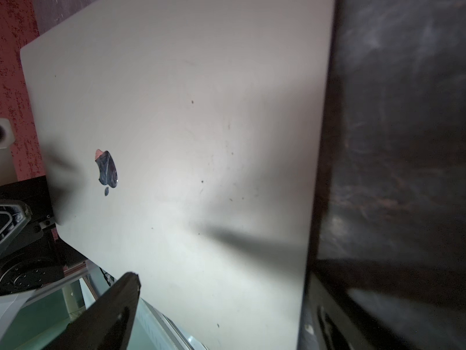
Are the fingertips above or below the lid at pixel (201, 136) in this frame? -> below
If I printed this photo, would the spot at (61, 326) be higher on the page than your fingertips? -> no
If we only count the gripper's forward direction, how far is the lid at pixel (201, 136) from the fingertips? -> about 0.033 m
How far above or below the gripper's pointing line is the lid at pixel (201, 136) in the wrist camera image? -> up by 0.058 m
